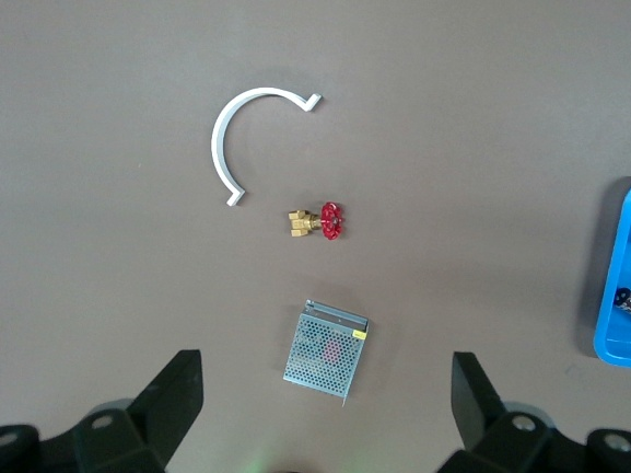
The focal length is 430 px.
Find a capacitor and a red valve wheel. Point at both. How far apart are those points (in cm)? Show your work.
Capacitor: pixel (628, 300), depth ≈ 57.3 cm
Red valve wheel: pixel (331, 212), depth ≈ 57.5 cm
Offset across the image ≈ 42.1 cm
Depth offset = 57.5 − 57.3 = 0.2 cm
Distance = √(offset across the image² + depth offset²) = √(42.1² + 0.2²) = 42.1 cm
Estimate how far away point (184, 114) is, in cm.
61.2
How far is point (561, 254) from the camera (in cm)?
59.7
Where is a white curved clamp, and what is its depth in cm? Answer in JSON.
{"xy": [230, 111], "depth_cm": 59.0}
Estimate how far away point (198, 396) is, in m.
0.149
